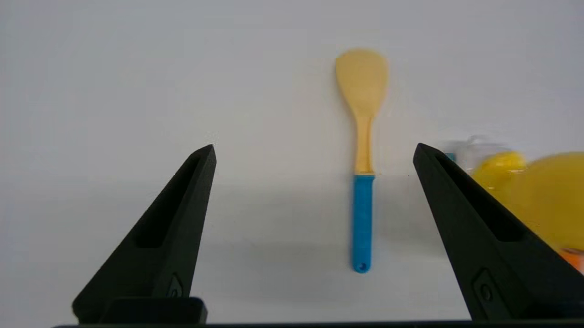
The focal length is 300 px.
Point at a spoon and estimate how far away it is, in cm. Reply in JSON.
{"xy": [362, 65], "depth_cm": 23.3}
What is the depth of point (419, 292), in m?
0.234
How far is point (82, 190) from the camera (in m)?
0.235
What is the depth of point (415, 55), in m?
0.241
